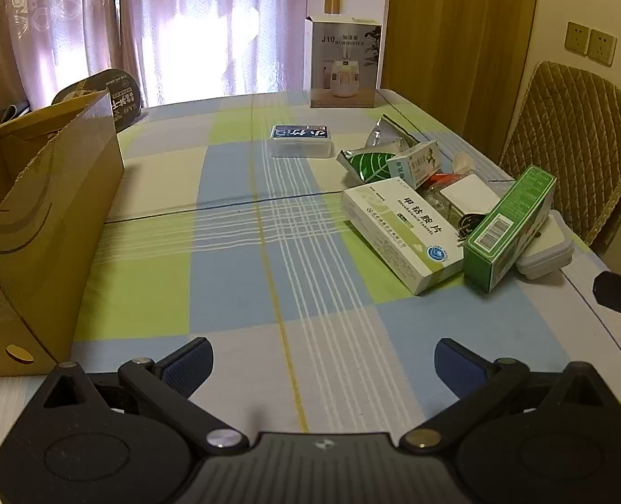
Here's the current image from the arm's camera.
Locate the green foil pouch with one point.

(367, 164)

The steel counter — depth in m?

There isn't a steel counter in this view.

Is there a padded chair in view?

Yes

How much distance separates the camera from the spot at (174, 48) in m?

It's about 1.211 m away.

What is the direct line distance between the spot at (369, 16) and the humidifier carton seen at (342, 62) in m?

I'd say 0.311 m.

